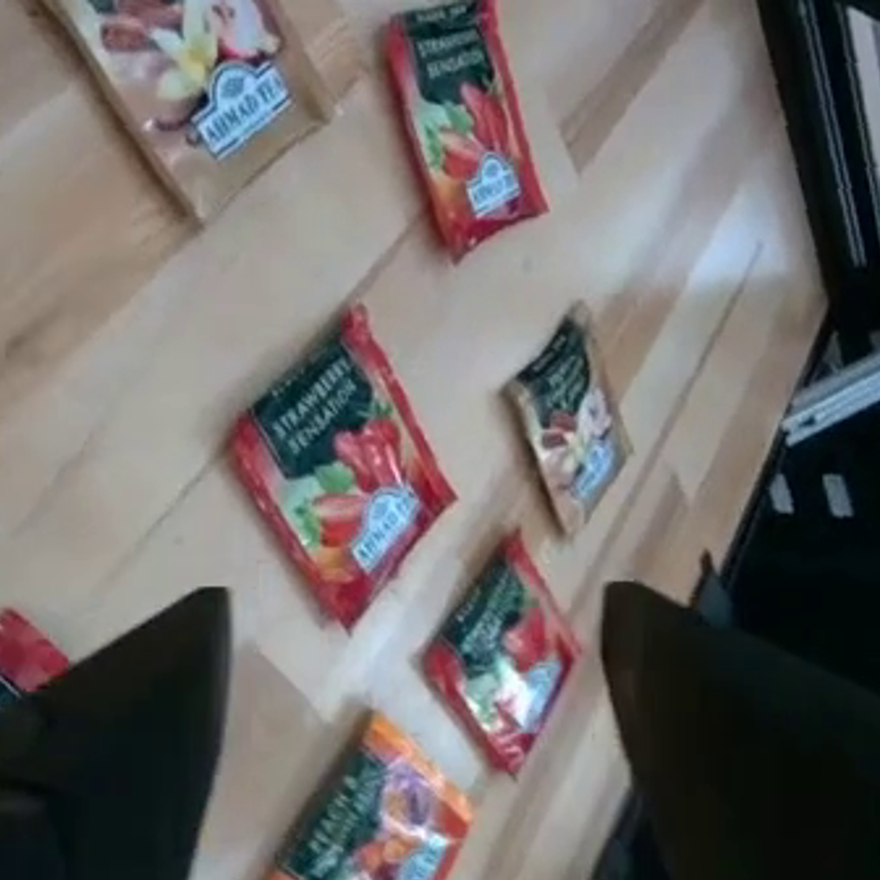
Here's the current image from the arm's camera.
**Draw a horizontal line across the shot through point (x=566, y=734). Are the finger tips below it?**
No.

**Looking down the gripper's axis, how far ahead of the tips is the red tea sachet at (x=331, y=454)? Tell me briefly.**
13.6 centimetres along the approach axis.

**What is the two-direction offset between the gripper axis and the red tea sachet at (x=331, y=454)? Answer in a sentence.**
It's 1.5 centimetres left and 2.1 centimetres down.

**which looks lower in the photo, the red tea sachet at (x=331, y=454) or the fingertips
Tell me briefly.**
The fingertips are lower in the photo.

